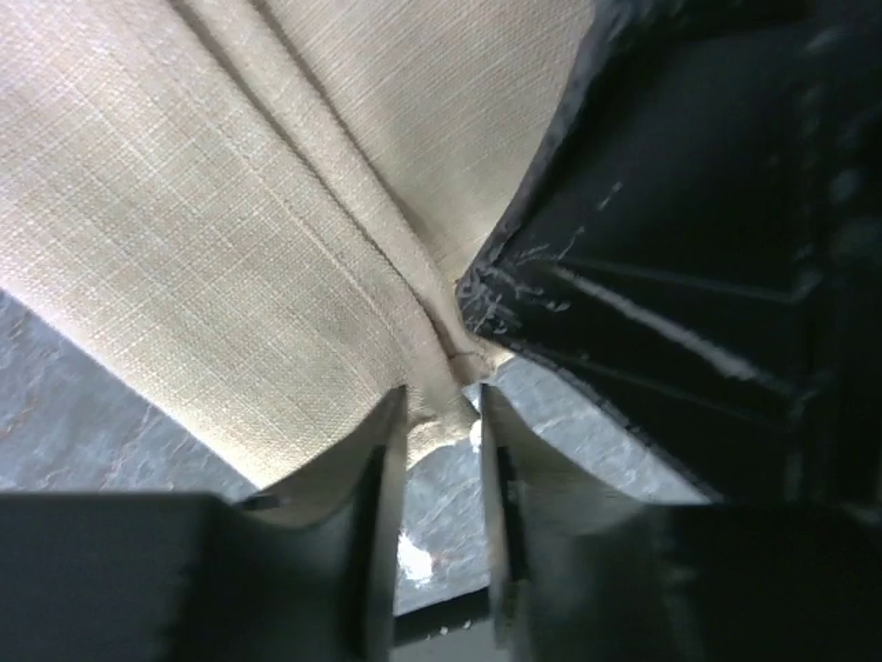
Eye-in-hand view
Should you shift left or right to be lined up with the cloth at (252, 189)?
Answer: Looks like left.
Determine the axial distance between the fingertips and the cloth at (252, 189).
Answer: 2.1 centimeters or so.
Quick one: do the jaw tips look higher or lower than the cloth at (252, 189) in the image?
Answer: In the image, the jaw tips appear lower than the cloth at (252, 189).
